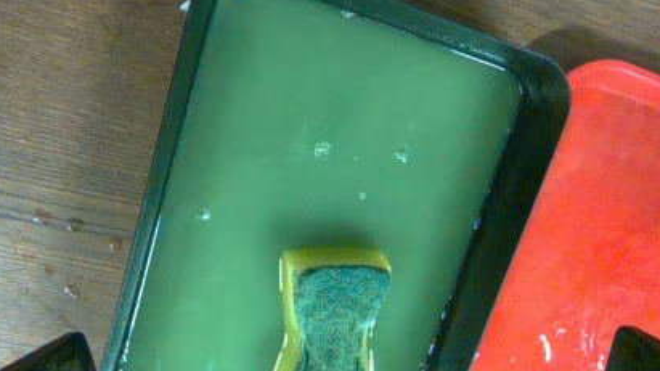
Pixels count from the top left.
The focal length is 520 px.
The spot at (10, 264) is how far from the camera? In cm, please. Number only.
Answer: 26.6
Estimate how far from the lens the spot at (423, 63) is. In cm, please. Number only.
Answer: 27.4
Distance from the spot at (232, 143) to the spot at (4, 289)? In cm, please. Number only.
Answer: 13.5
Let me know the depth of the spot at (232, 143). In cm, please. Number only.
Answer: 26.6
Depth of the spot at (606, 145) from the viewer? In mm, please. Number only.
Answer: 312
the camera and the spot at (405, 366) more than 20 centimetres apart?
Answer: yes
